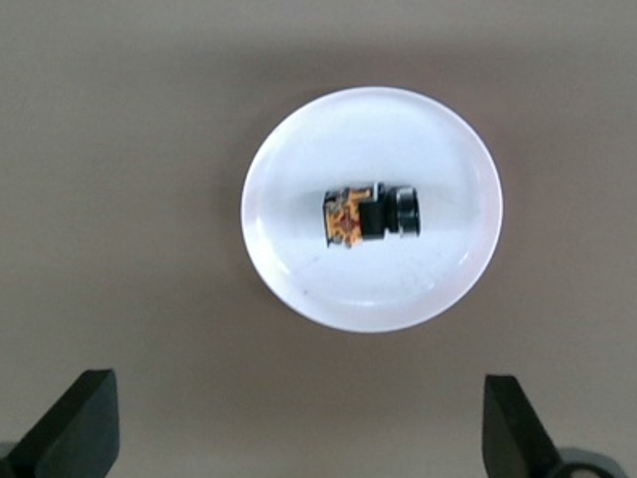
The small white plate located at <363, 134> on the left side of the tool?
no
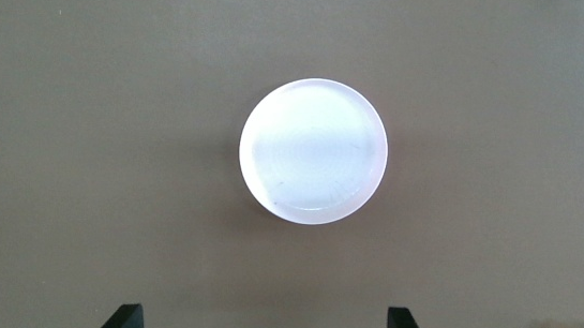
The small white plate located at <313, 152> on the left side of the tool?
no
